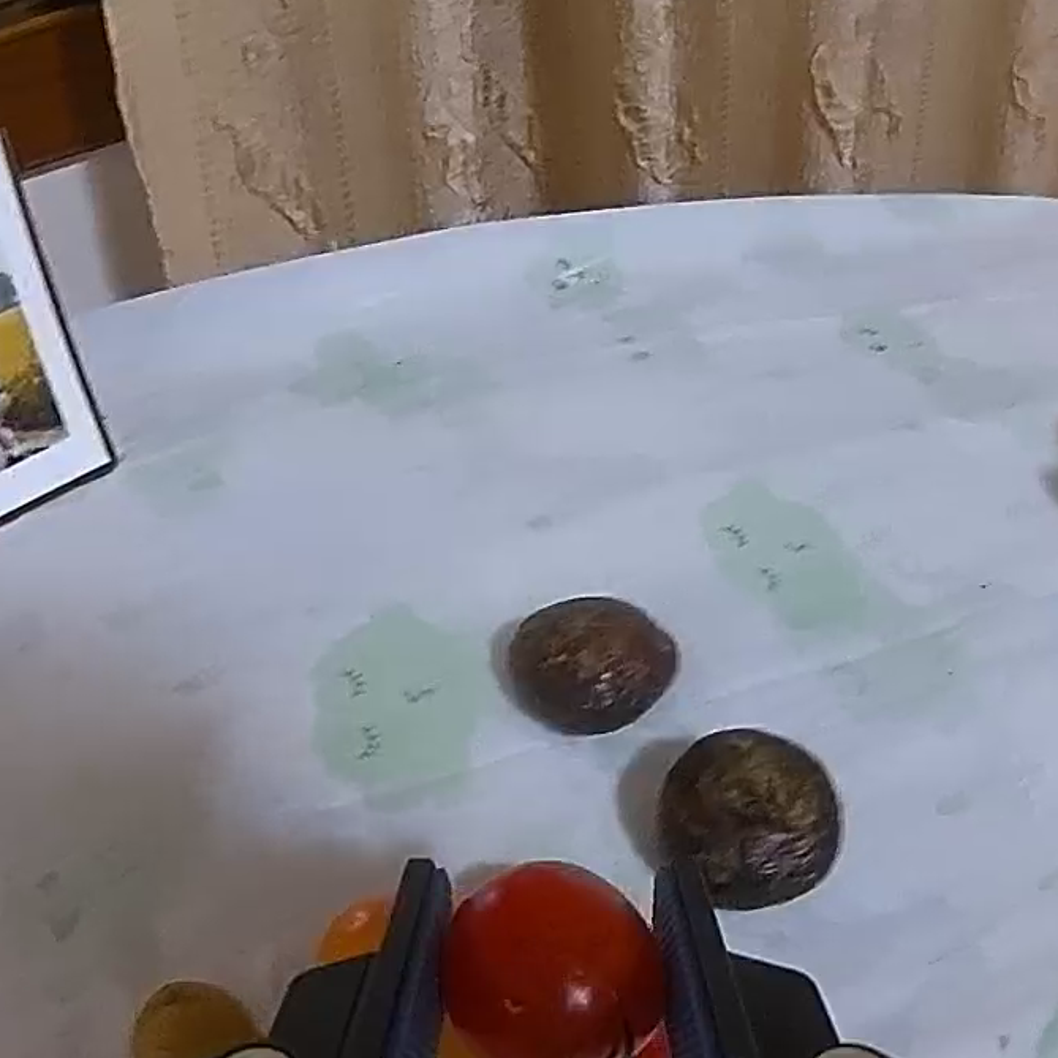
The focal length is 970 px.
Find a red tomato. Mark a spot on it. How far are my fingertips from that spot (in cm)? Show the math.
Where the fingertips would meet: at (551, 893), depth ≈ 13.1 cm
Red tomato: at (547, 968), depth ≈ 10.3 cm
Forward = object depth - fingertip depth = 10.3 - 13.1 = -2.8 cm
Right of the fingertips ≈ 0.0 cm
Down from the fingertips ≈ 0.1 cm
Straight-line distance = sqrt(forward^2 + right^2 + down^2) = sqrt((-2.8)^2 + 0.0^2 + 0.1^2) = 2.8 cm
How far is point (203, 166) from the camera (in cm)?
58.0
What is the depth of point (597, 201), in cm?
67.0
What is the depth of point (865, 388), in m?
0.363
